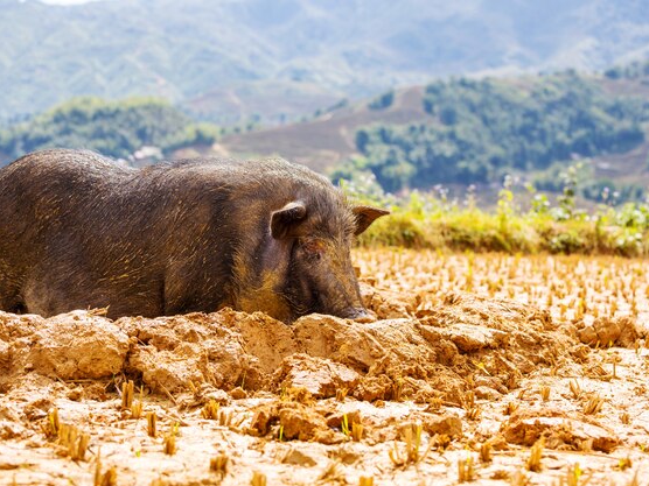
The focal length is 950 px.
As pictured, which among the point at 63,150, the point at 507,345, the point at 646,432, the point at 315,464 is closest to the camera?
the point at 315,464

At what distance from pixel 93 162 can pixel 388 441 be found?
3.04 metres

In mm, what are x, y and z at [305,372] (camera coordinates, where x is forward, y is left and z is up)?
(4301, 87, -585)

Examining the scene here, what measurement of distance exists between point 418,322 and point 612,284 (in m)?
4.60

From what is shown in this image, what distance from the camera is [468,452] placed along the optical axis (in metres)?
3.53

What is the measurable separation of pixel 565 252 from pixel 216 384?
33.1 feet

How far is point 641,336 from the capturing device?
5931 mm

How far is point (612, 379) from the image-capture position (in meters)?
4.91

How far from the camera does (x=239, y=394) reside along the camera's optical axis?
13.6 ft

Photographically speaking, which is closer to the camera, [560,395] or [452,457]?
[452,457]

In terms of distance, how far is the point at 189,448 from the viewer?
135 inches

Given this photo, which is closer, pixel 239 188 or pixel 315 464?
pixel 315 464

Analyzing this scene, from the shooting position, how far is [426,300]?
285 inches

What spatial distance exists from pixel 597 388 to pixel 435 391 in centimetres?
92

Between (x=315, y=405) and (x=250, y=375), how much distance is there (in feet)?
1.69

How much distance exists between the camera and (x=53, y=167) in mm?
5787

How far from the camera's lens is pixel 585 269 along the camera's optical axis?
10.5 metres

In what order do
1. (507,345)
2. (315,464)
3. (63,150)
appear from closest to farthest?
(315,464) → (507,345) → (63,150)

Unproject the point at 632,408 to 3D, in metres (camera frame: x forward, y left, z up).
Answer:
(4.37, -1.41, -0.76)

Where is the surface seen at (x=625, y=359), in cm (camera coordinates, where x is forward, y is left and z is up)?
(540, -170, -66)

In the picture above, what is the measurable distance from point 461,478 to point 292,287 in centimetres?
217

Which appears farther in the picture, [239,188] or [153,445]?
[239,188]

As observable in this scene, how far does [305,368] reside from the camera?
4.34 m
